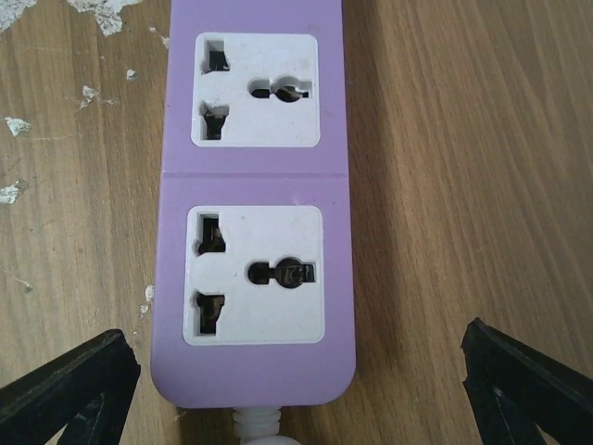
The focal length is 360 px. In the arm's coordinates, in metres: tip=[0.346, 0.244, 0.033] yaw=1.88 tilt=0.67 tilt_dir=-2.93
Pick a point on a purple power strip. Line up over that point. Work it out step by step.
Purple power strip: pixel (309, 373)
Going straight down, the gripper lands at: (299, 348)
Gap right in the image ≈ 0.002 m
Gap up in the image ≈ -0.005 m
Image right, in the arm's axes = (cos(yaw), sin(yaw)) = (cos(1.88), sin(1.88)) = (-0.304, 0.953)
Image up, in the arm's axes = (-sin(yaw), cos(yaw)) = (-0.953, -0.304)
Move = gap right × image right + gap up × image up = 0.002 × (-0.304, 0.953) + (-0.005) × (-0.953, -0.304) = (0.004, 0.003) m
Target = tip + move = (0.346, 0.244) + (0.004, 0.003) = (0.350, 0.247) m
Distance to move = √(0.004² + 0.003²) = 0.005 m
Lined up before the move (within 0.02 m)? 0.005 < 0.02, so yes
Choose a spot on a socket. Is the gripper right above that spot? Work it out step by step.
Socket: pixel (256, 81)
Going straight down, the gripper lands at: (299, 348)
Gap right in the image ≈ -0.012 m
Gap up in the image ≈ 0.071 m
Image right, in the arm's axes = (cos(yaw), sin(yaw)) = (cos(1.88), sin(1.88)) = (-0.304, 0.953)
Image up, in the arm's axes = (-sin(yaw), cos(yaw)) = (-0.953, -0.304)
Move = gap right × image right + gap up × image up = -0.012 × (-0.304, 0.953) + 0.071 × (-0.953, -0.304) = (-0.064, -0.033) m
Target = tip + move = (0.346, 0.244) + (-0.064, -0.033) = (0.282, 0.211) m
Distance to move = √((-0.064)² + (-0.033)²) = 0.072 m
Lined up (within 0.02 m)? 0.072 ≥ 0.02, so no
